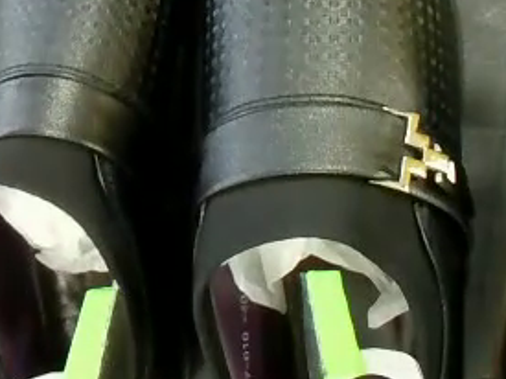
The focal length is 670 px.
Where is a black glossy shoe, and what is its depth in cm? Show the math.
Location: (333, 48)
Edges: (207, 132), (459, 135)
Size in the image = √((459 − 207)² + (135 − 132)²) = 252 px
Physical size ≈ 7.1 cm
Depth = focal length × physical size / size in the image = 670 × 7.1 / 252 = 18.9 cm
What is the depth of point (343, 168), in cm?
16.3
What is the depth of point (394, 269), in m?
0.15
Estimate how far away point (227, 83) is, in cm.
18.8
